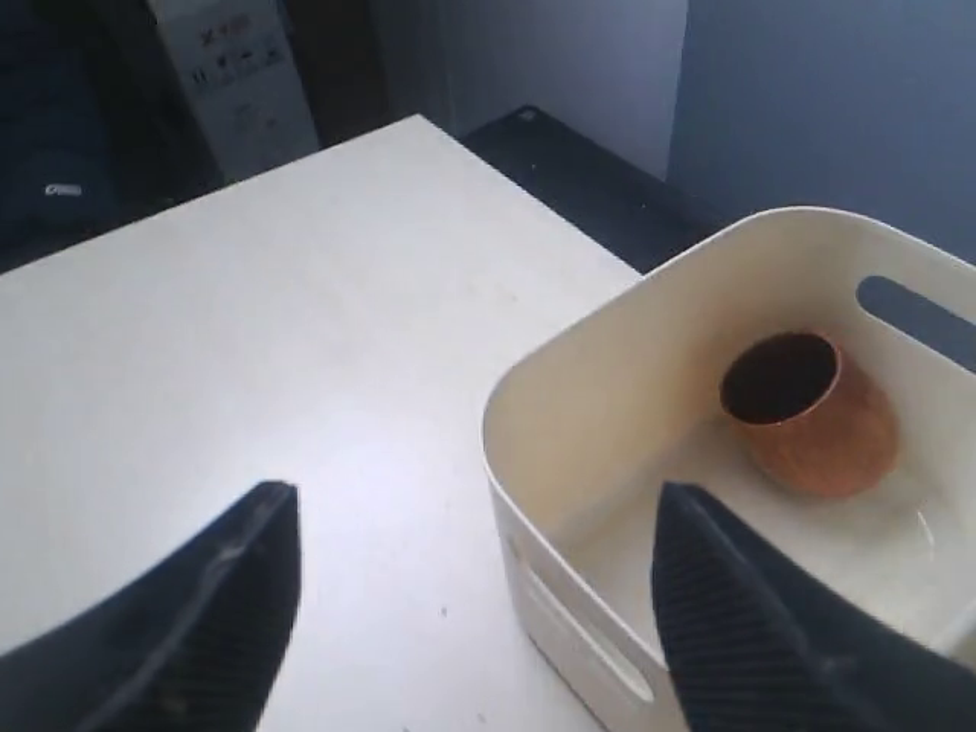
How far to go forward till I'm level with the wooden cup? 9.7 inches.
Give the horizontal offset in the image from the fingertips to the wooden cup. Right: 6.9 inches.
